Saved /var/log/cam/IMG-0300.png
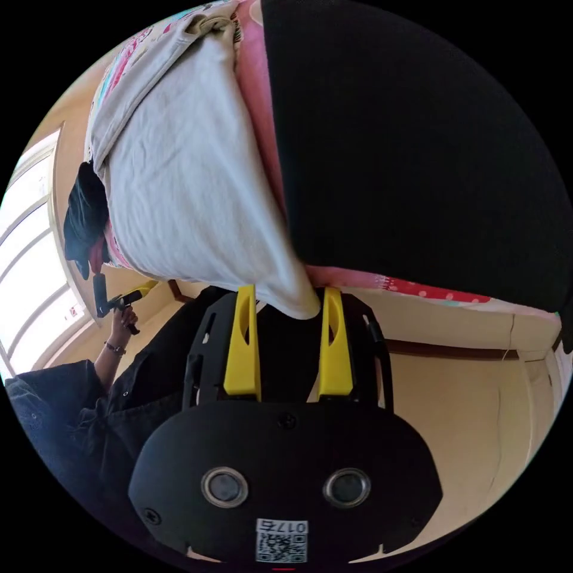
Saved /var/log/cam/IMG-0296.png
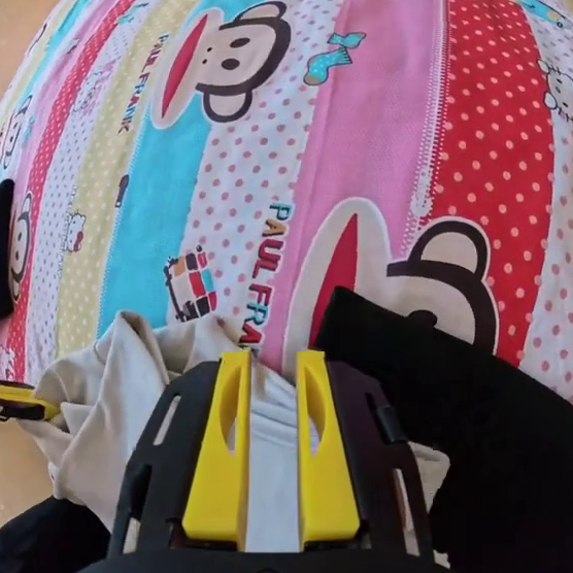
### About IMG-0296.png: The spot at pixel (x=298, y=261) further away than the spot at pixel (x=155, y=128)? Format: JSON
{"estimate": false}

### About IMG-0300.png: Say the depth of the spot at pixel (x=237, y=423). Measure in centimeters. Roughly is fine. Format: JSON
{"estimate_cm": 4}

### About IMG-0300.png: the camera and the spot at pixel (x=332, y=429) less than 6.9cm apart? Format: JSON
{"estimate": true}

